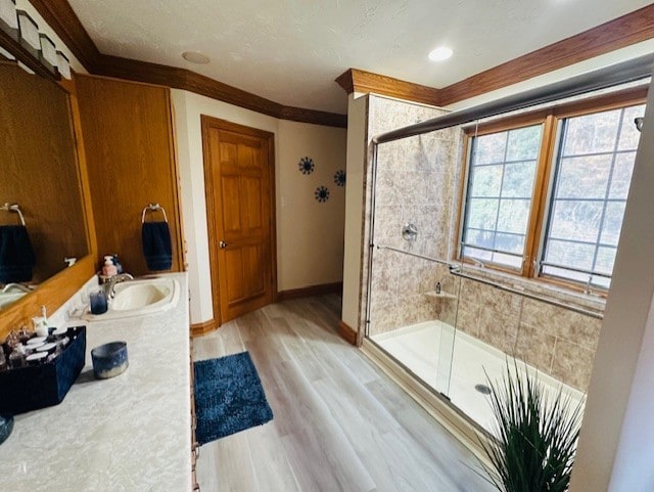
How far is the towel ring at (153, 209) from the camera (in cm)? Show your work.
Endpoints: (141, 216), (167, 216)
Actual size ≈ 19.1 cm
Size in the image = 167 − 141 = 26 px
Focal length ≈ 280 px
Depth = focal length × actual size / size in the image = 280 × 19.1 / 26 = 205.7 cm
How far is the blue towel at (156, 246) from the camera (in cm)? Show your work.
Endpoints: (154, 221), (158, 271)
Actual size ≈ 36.6 cm
Size in the image = √((158 − 154)² + (271 − 221)²) = 50 px
Depth = focal length × actual size / size in the image = 280 × 36.6 / 50 = 205.0 cm
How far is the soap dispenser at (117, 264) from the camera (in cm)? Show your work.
Endpoints: (113, 254), (121, 273)
Actual size ≈ 14.5 cm
Size in the image = √((121 − 113)² + (273 − 254)²) = 21 px
Depth = focal length × actual size / size in the image = 280 × 14.5 / 21 = 193.3 cm
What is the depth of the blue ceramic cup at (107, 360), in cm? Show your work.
Endpoints: (109, 342), (109, 378)
Actual size ≈ 12.6 cm
Size in the image = 378 − 342 = 36 px
Depth = focal length × actual size / size in the image = 280 × 12.6 / 36 = 98.0 cm
